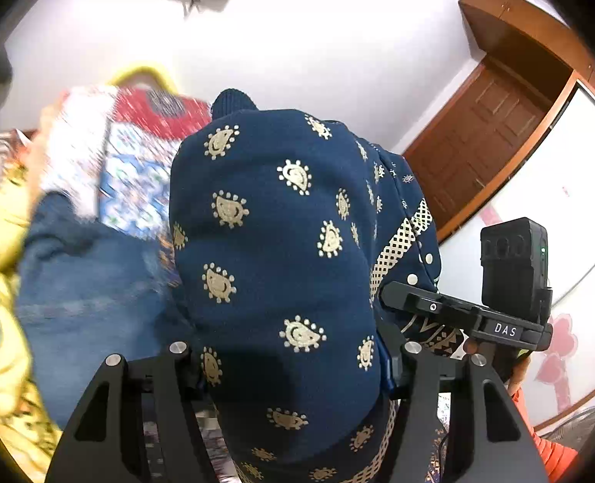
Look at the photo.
Q1. Looking at this photo, what's the depth of the point at (240,359)? Report lengths in centimetres. Leave out the unit.
A1. 7.2

Q2. From the camera, how far is the point at (137,316)? Report lengths in centimetres. Leave out the unit.
A2. 22.2

Q3. How much distance separates the camera from the point at (242,154)? Report lengths in centimetres. Leave out the unit.
A3. 7.9

Q4. So how far is the point at (243,408) from the point at (137,316)? Report lengths in centimetres. Leave out the unit.
A4. 22.9

Q5. Can you tell how far the point at (455,195) is from the camera? Report lengths in centimetres. Leave out the unit.
A5. 158.6

Q6. What's the length of the vector from the point at (455,195) to the point at (240,359)? Report lengths in centimetres. Leave out the unit.
A6. 204.3

